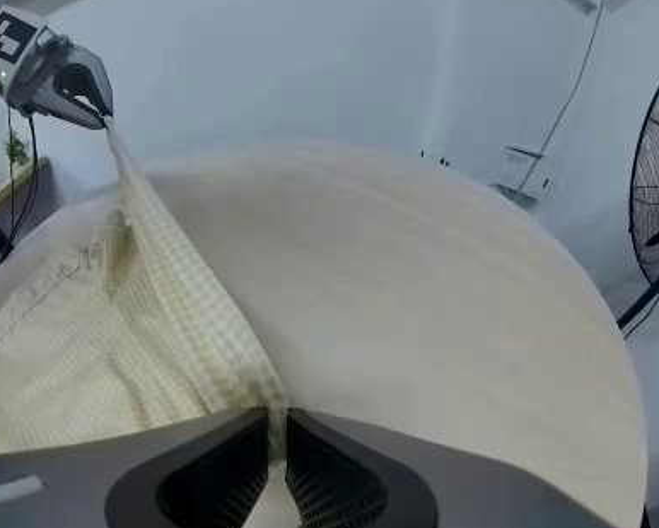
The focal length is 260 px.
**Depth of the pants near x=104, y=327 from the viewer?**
I'd say 190 mm.

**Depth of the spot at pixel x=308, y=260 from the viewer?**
I'd say 294 mm.

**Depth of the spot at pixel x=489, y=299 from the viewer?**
I'd say 281 mm.

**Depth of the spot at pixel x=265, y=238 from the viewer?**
I'd say 317 mm.

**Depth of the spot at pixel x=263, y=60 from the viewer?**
I'd say 805 mm.

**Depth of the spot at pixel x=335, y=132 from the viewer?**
I'd say 1057 mm.

